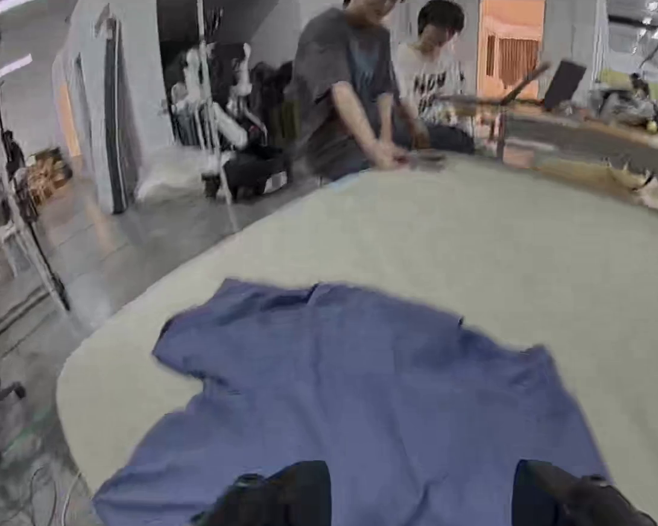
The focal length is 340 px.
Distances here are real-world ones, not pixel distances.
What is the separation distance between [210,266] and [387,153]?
0.592 m

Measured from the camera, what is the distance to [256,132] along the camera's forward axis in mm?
2518

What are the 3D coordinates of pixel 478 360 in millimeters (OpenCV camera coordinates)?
(139, 91, 291)

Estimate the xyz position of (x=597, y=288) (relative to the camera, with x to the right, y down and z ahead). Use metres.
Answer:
(0.350, 0.024, 0.355)

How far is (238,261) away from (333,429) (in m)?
0.328

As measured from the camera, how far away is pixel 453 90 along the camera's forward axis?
5.156 feet

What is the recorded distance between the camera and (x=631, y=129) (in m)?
0.749

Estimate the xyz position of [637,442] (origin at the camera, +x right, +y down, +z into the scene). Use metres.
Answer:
(0.251, 0.147, 0.175)

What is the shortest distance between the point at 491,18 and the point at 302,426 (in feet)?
21.589

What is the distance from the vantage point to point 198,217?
2.558m

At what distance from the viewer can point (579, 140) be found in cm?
85.3

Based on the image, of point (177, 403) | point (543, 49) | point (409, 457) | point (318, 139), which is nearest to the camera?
point (409, 457)

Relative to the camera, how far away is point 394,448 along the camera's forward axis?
23.5cm

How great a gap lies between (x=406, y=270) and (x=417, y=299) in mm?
64

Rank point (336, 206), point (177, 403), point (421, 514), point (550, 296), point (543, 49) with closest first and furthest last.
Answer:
point (421, 514) → point (177, 403) → point (550, 296) → point (336, 206) → point (543, 49)

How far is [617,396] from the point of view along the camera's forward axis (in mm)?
219

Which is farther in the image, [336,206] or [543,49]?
[543,49]

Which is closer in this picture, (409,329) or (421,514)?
(421,514)

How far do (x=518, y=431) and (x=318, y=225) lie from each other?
455 mm

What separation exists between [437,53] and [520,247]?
4.886 ft

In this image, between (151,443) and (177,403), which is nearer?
(151,443)

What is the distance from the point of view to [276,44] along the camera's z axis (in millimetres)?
4226

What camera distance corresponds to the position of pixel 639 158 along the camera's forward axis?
742mm
